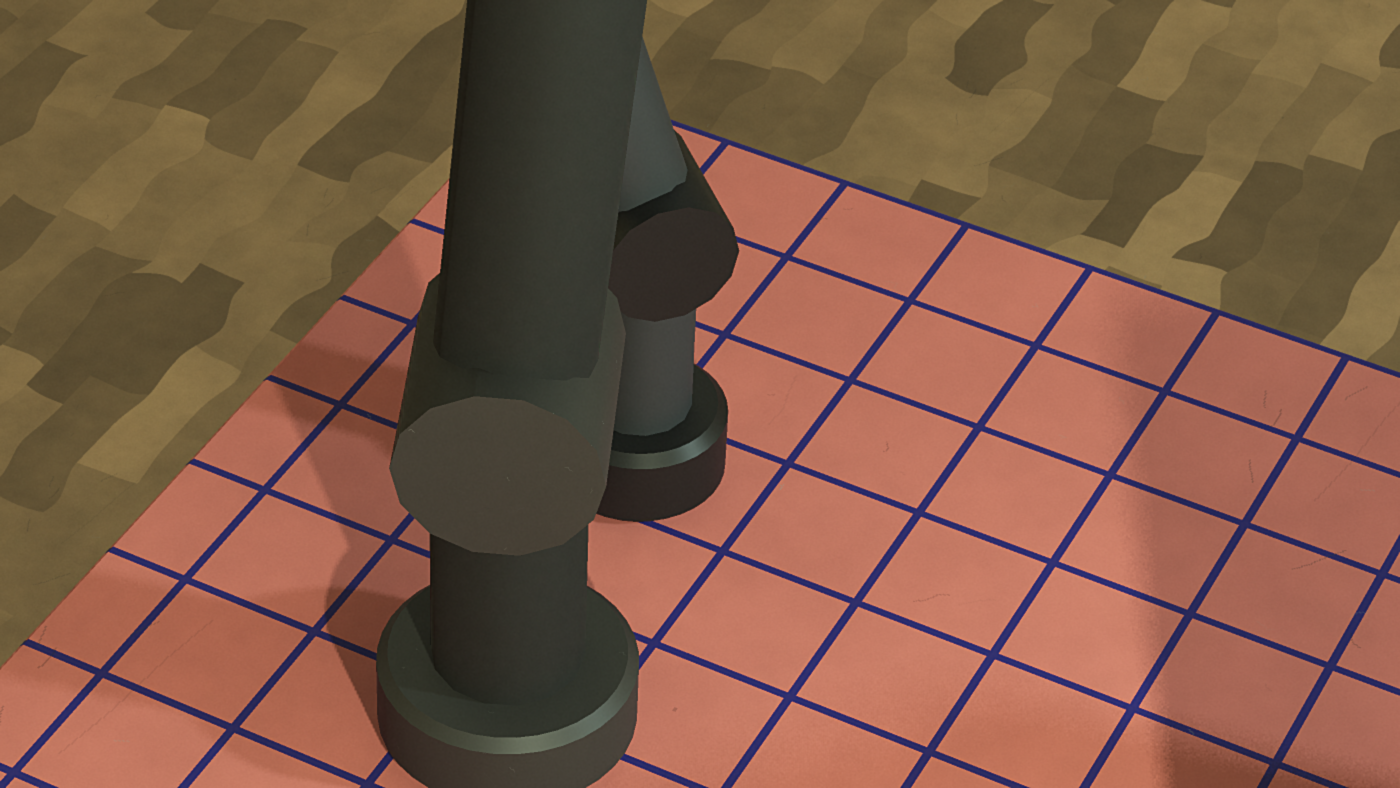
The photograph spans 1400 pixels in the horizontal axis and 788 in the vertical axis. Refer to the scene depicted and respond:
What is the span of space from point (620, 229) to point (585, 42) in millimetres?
224

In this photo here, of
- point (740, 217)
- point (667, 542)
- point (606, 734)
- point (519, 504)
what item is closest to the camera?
point (519, 504)

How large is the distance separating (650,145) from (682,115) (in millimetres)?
1448

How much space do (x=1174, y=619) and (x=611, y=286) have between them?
248mm

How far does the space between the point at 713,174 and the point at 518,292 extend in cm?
41.6

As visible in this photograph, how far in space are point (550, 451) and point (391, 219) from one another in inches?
57.99

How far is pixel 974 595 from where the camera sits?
1507 millimetres

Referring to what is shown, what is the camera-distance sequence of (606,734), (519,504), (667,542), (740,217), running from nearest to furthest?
(519,504)
(606,734)
(667,542)
(740,217)

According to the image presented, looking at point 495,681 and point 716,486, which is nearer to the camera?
point 495,681

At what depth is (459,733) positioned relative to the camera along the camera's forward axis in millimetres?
1398

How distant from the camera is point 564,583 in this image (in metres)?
1.380

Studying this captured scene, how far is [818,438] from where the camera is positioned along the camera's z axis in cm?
156.9

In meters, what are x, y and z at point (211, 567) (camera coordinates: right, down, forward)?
(-0.182, 0.065, 1.503)

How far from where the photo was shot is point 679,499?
1522mm

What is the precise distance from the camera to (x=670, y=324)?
4.859ft

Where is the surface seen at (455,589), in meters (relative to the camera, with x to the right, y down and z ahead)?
(-0.083, 0.067, 1.378)

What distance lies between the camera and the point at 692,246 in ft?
4.749

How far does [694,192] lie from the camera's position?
1.446 meters

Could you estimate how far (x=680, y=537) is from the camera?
1524mm

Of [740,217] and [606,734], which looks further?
[740,217]

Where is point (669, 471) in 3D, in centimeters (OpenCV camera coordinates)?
(-1.1, 2.9, 151.0)

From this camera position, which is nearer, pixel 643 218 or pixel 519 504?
pixel 519 504

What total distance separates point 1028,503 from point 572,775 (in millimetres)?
235
